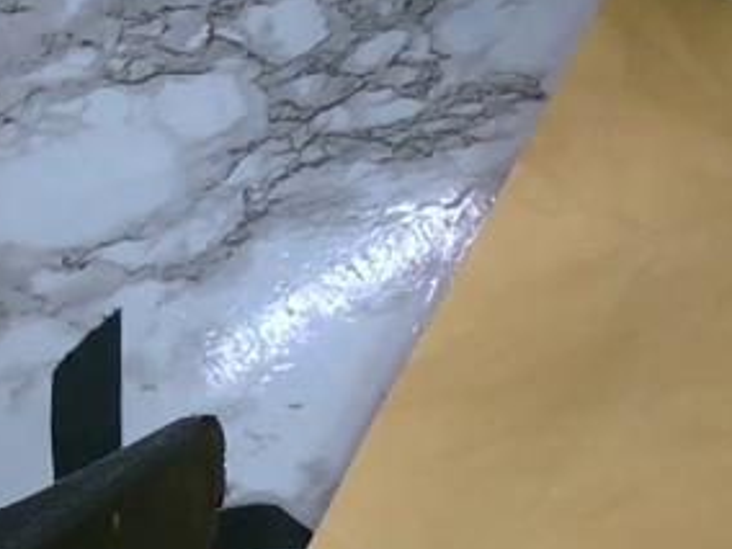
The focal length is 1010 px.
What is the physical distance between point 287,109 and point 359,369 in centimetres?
10.0

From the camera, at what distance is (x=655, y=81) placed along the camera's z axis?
350 millimetres

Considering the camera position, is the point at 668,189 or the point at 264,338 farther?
the point at 264,338

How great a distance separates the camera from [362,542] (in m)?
0.36

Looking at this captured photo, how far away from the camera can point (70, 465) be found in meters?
0.39

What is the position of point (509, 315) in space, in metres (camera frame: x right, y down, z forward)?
(0.050, 0.015, 0.353)

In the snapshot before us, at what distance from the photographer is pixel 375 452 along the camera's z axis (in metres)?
0.36

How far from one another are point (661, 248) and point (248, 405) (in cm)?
16.2

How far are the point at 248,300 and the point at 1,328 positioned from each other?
91 millimetres

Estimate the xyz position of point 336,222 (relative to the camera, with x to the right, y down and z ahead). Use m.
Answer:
(-0.010, -0.019, 0.382)

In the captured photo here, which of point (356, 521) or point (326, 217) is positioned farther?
point (326, 217)

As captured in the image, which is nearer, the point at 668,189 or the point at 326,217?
the point at 668,189

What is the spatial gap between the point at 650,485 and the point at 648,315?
0.06 m

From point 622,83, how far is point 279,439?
18.1 cm

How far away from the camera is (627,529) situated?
1.176 ft

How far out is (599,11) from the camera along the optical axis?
13.91 inches

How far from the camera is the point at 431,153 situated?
378 mm

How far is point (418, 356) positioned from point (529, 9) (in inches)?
5.32

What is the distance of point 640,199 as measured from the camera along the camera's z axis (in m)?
0.35

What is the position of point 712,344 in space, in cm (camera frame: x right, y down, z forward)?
(12.5, 2.5, 35.0)

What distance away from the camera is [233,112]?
387mm
